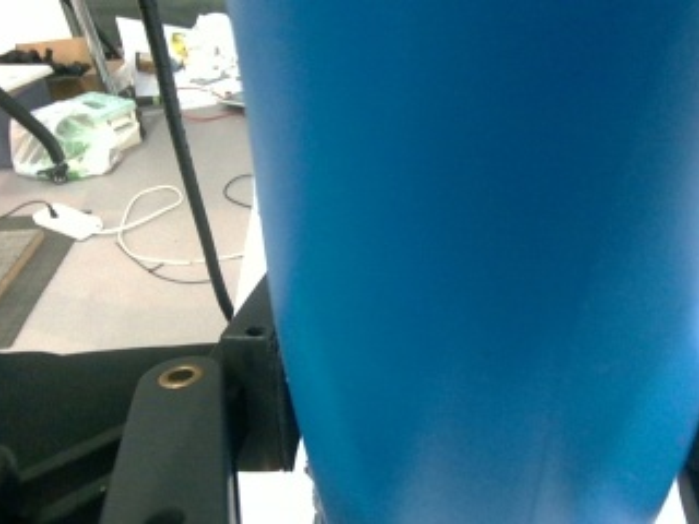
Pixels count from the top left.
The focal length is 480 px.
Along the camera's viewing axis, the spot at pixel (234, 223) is 1.59 m out.
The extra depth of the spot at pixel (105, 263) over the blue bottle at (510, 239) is 1.43 m.
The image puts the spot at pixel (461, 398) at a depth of 0.05 m.
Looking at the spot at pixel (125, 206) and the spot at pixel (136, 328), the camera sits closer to the spot at pixel (136, 328).
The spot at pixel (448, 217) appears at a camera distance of 0.04 m.
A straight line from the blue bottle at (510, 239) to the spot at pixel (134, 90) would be 2.92 m long.
